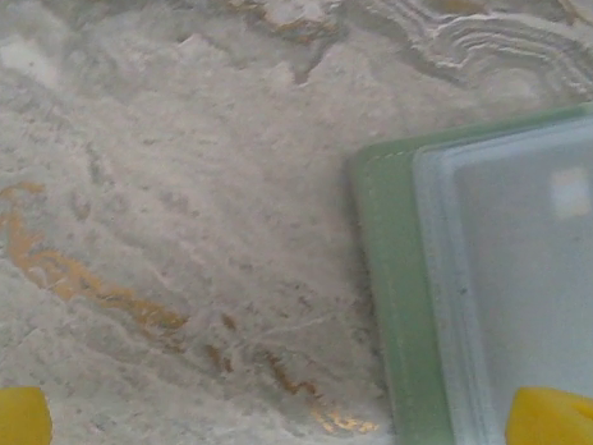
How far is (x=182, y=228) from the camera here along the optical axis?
124mm

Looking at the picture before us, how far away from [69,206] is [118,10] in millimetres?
50

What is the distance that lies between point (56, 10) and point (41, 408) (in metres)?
0.094

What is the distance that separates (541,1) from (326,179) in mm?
69

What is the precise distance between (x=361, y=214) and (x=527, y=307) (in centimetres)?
4.6

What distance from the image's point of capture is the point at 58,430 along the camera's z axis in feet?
0.407

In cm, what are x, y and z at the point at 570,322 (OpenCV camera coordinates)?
(6.7, 2.4, 12.5)

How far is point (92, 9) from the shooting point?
0.403ft

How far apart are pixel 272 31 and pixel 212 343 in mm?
79

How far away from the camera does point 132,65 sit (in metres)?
0.123

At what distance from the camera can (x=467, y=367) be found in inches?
4.90

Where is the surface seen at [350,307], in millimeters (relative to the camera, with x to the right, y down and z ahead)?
(13, 21, 126)

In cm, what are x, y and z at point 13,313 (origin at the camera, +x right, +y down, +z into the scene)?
(-7.2, 2.3, 12.3)

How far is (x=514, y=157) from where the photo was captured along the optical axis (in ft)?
0.408

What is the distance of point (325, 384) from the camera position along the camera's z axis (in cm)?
12.6

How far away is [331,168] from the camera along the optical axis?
12.6 centimetres

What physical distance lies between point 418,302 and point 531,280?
0.090 feet

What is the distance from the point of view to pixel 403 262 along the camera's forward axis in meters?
0.125
